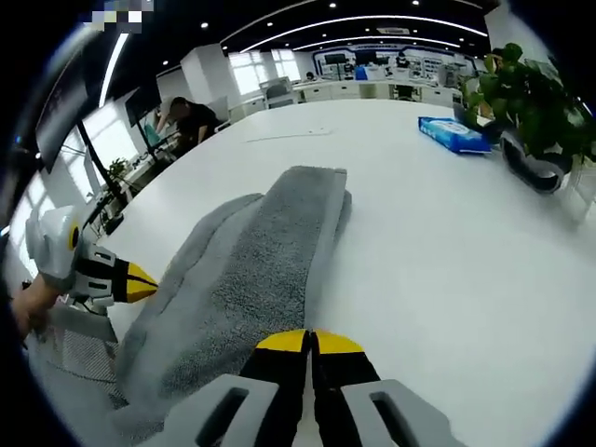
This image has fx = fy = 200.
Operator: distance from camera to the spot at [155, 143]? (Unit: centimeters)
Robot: 124.6 centimeters
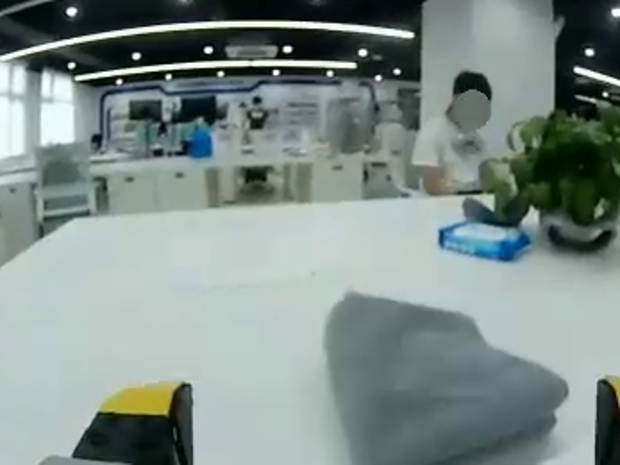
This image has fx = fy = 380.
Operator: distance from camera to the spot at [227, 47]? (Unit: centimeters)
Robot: 537.8 centimeters
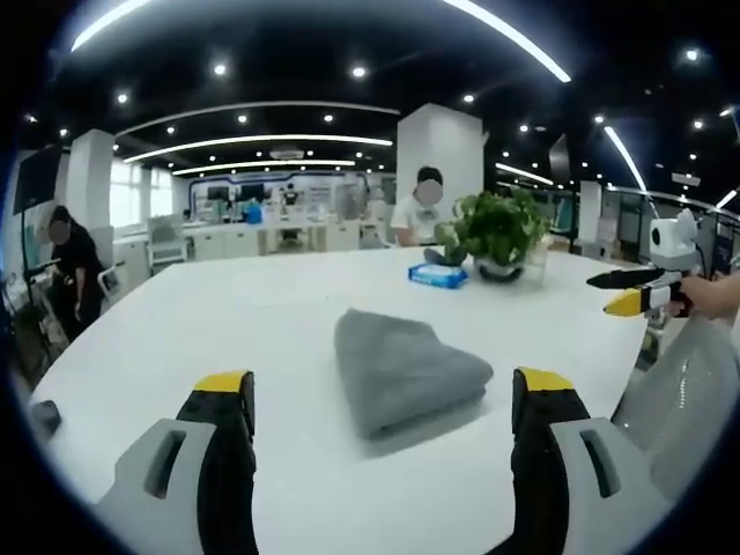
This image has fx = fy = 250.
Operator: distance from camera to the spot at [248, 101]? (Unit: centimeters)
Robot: 275.1 centimeters
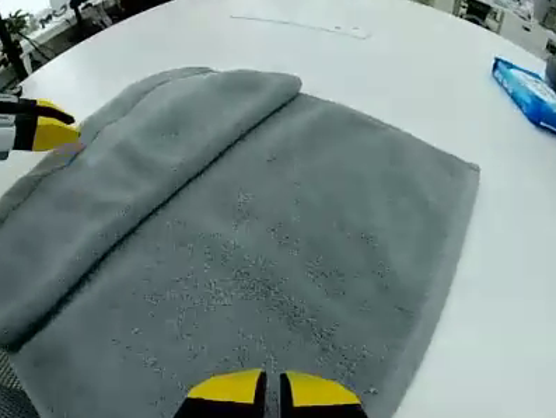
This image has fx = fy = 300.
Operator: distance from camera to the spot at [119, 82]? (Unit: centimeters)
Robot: 35.6 centimeters
